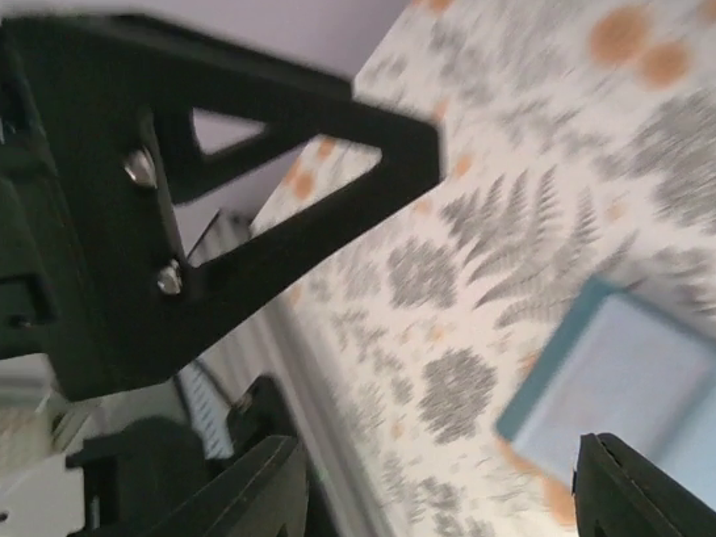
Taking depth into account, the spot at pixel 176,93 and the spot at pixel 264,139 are 12.1cm apart.
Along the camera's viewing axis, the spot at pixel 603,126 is 32.5cm out.
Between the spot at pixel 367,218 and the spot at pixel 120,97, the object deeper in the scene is the spot at pixel 367,218.
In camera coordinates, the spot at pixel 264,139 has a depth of 21.9cm.
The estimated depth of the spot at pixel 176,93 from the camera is 10.0cm.
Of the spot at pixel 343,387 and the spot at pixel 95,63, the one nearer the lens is the spot at pixel 95,63.
